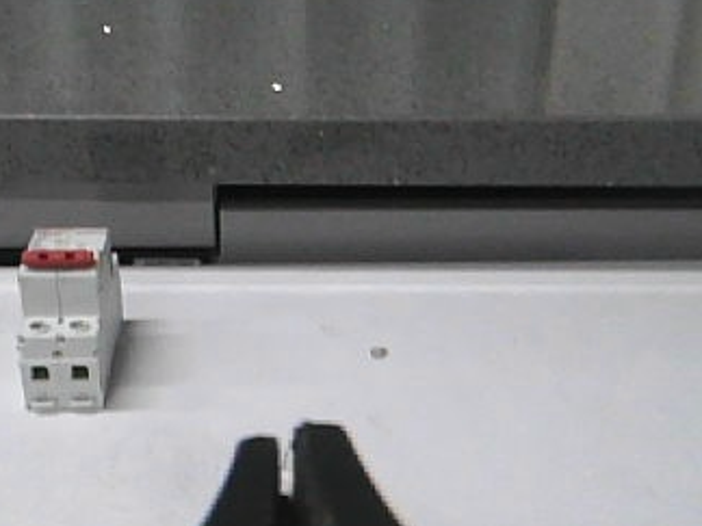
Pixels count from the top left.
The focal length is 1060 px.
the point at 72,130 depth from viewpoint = 0.547 meters
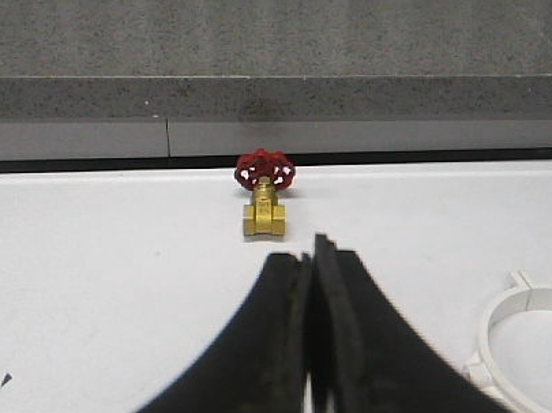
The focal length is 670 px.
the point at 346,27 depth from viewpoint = 0.648 meters
